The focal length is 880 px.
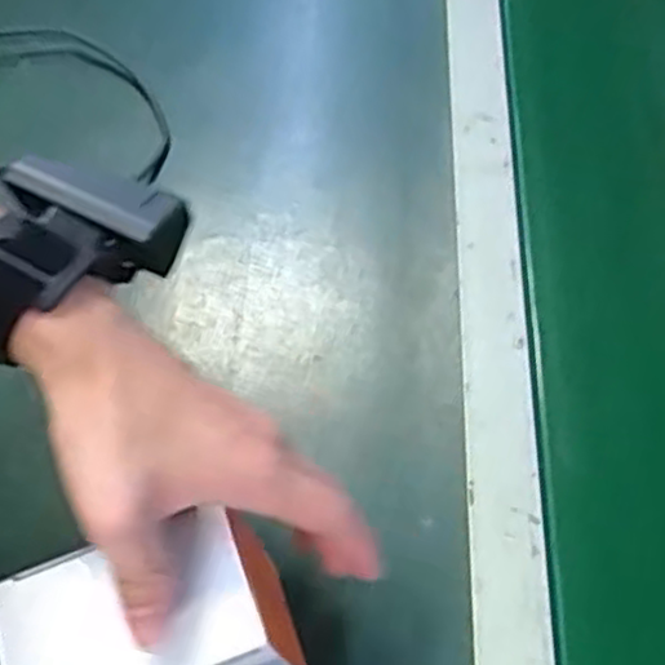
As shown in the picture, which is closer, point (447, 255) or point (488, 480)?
point (488, 480)

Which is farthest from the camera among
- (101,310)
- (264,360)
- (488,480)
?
(264,360)

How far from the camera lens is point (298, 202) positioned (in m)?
0.580

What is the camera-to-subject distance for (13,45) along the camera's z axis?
671 mm

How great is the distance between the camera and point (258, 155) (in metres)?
0.613

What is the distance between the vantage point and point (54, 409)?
316 mm

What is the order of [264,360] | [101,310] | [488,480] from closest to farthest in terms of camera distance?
[101,310], [488,480], [264,360]

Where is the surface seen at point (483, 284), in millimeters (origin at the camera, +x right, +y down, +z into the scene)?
(92, -29, 530)

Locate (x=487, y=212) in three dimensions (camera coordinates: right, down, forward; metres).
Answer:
(0.099, -0.076, 0.554)

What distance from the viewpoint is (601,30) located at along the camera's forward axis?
2.443ft

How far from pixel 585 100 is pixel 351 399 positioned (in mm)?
412

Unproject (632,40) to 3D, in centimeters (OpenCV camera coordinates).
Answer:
(24.9, -24.3, 71.5)

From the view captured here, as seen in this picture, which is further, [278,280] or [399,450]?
[278,280]

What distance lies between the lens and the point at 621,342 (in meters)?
0.534

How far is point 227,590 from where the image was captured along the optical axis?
35.3 centimetres

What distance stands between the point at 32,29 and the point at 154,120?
0.120 m

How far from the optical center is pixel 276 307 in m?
0.542

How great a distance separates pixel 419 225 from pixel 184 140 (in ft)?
0.599

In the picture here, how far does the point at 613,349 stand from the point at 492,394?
0.307 ft

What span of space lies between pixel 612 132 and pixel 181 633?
1.823ft

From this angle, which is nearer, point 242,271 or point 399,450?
point 399,450

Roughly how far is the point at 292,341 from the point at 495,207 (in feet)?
0.509

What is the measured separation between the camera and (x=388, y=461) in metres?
0.481
